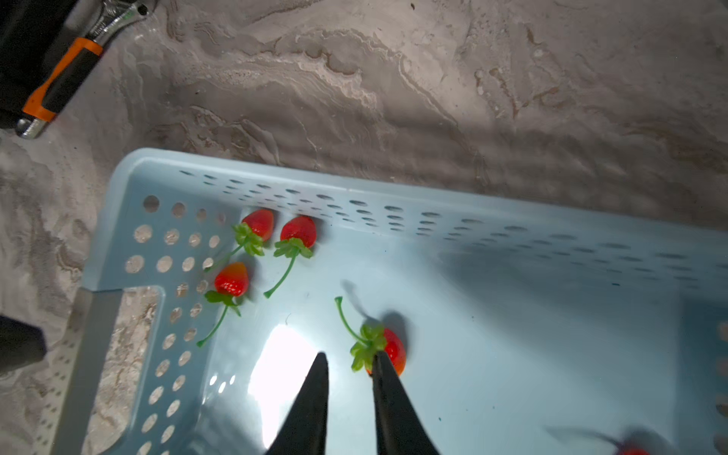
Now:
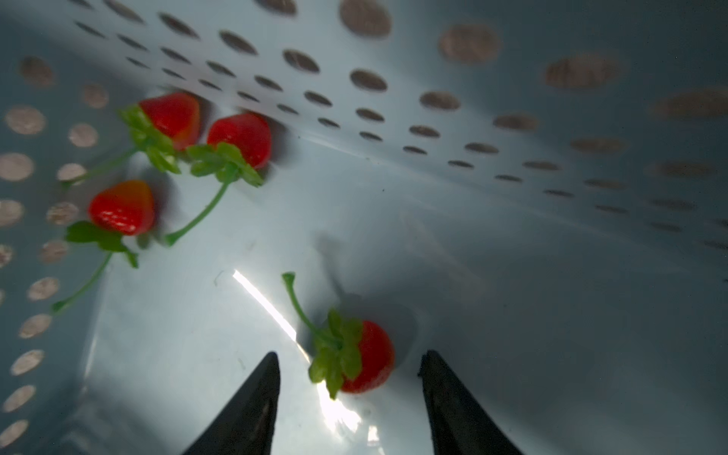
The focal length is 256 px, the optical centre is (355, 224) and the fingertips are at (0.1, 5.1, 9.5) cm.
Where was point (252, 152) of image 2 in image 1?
[307, 240]
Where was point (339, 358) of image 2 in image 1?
[370, 352]
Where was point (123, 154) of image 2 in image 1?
[229, 248]
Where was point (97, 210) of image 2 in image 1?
[220, 283]
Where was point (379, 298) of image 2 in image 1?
[388, 316]
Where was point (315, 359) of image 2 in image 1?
[356, 354]
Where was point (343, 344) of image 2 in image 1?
[372, 342]
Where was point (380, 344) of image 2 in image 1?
[394, 341]
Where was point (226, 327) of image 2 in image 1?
[293, 351]
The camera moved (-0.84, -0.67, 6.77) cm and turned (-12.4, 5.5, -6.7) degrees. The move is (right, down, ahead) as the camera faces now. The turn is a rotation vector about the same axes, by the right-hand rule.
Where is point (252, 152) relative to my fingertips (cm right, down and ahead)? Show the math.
In image 1: (307, 240)
Lens distortion: small
Without the rotation = (307, 240) rotated by (12.4, -5.5, 6.7) degrees = (282, 177)
Disparity in x = 282 - 252 = 30 px
Pixels from centre = 282 - 355 = -73 px
Depth = (focal length * move right - pixels from centre * move ahead) / disparity = (256 * (-0.84) - (-73) * 6.77) / 30 = (-215.04 - (-494.21)) / 30 = 279.17 / 30 = 9.3 cm
Right of the camera: about -3.7 cm
Down from the camera: about -2.4 cm
Offset = (right, down, depth) - fingertips = (-3.7, -2.4, 9.3) - (0.1, 5.1, 9.5) = (-3.8, -7.5, -0.2) cm
Between the fingers? no
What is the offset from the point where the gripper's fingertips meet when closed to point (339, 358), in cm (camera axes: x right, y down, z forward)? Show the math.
In image 1: (370, 352)
Lens distortion: small
Without the rotation = (370, 352) rotated by (12.4, -5.5, 6.7) degrees = (334, 288)
Disparity in y = 288 - 358 = -70 px
Pixels from centre = 288 - 224 = 64 px
Depth = (focal length * move down - pixels from centre * move ahead) / disparity = (256 * (-0.67) - 64 * 6.77) / (-70) = (-171.52 - 433.28) / (-70) = -604.8 / (-70) = 8.6 cm
Right of the camera: about -0.5 cm
Down from the camera: about 4.2 cm
Offset = (right, down, depth) - fingertips = (-0.5, 4.2, 8.6) - (0.1, 5.1, 9.5) = (-0.6, -0.9, -0.9) cm
Between the fingers? maybe
